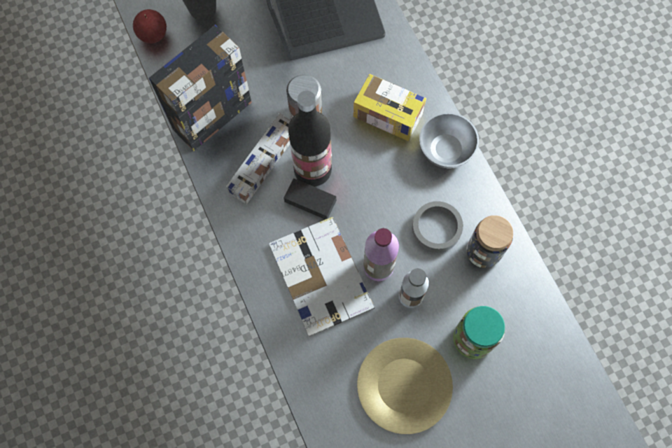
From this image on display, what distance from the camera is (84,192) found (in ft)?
8.194

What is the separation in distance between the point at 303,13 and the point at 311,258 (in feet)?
1.783

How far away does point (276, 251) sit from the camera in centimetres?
152.5

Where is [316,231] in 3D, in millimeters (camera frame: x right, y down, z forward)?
(-39, 14, 1537)

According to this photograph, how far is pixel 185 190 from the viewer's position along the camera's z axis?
2497 mm

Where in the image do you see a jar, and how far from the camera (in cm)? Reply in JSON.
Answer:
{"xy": [490, 241], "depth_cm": 141.2}

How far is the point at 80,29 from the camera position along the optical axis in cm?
268.6

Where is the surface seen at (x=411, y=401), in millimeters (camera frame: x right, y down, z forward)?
(138, 322, 1439)

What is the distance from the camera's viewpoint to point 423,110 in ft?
5.286

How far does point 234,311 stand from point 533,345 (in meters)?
1.121

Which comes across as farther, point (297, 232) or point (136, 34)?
point (136, 34)

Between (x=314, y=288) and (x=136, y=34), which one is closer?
(x=314, y=288)

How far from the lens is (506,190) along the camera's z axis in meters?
2.489

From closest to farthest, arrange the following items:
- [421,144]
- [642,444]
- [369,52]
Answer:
1. [642,444]
2. [421,144]
3. [369,52]

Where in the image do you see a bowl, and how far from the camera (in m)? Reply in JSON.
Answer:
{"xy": [449, 140], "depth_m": 1.604}

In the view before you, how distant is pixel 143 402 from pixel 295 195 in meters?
1.051

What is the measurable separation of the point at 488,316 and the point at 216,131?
2.176 feet

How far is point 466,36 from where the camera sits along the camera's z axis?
8.749 feet

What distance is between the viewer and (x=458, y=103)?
2.587 meters
